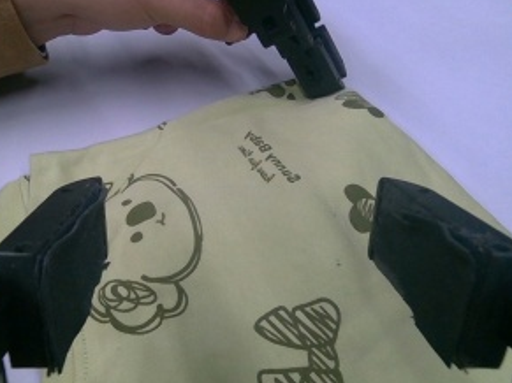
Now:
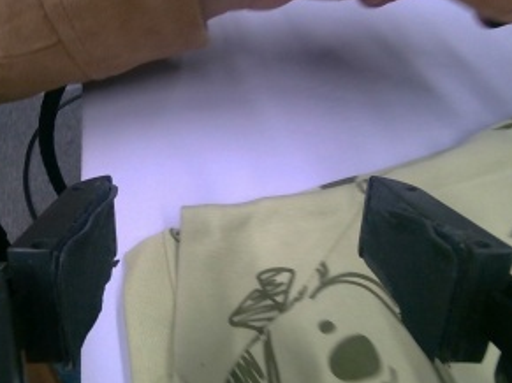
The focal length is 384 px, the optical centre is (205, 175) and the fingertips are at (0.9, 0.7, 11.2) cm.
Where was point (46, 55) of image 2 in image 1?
out of view
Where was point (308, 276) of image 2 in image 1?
[122, 184]
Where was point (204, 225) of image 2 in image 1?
[47, 164]
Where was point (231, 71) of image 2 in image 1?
[76, 82]
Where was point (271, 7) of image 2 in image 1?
[88, 34]
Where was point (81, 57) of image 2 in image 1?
out of view
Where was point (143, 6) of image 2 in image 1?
out of view
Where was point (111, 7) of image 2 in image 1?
out of view
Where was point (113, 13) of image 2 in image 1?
out of view
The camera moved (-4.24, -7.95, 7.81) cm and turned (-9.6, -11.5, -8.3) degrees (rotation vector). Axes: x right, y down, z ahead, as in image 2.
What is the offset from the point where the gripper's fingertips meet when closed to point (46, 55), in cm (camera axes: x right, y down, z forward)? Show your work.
Same point in image 1: out of view, so can't triangulate
Estimated depth ≈ 18.5 cm
Right of the camera = (x - centre x) × depth / focal length = (46 - 205) × 18.5 / 384 = -7.7 cm
Down from the camera = (y - centre y) × depth / focal length = (55 - 175) × 18.5 / 384 = -5.8 cm
From the fingertips = (right, down, depth) - fingertips = (-7.7, -5.8, 18.5) - (0.9, 0.7, 11.2) = (-8.6, -6.5, 7.3) cm
Would the fingertips close on that exact spot? no
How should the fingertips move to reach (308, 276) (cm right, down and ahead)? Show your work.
Same point in image 1: (122, 184)
Lens distortion: small
With the camera's turn undone = (122, 184) rotated by (9.6, 11.5, 8.3) degrees = (204, 113)
Disparity in y = 113 - 276 = -163 px
Pixels from centre = 113 - 175 = -62 px
Depth = (focal length × move down - pixels from centre × move ahead) / disparity = (384 × (-7.95) - (-62) × 7.81) / (-163) = (-3052.8 - (-484.22)) / (-163) = -2568.58 / (-163) = 15.8 cm
Right of the camera = (x - centre x) × depth / focal length = (308 - 205) × 15.8 / 384 = 4.2 cm
Down from the camera = (y - centre y) × depth / focal length = (276 - 175) × 15.8 / 384 = 4.2 cm
From the fingertips = (right, down, depth) - fingertips = (4.2, 4.2, 15.8) - (0.9, 0.7, 11.2) = (3.3, 3.5, 4.6) cm
Would the fingertips close on that exact spot? no
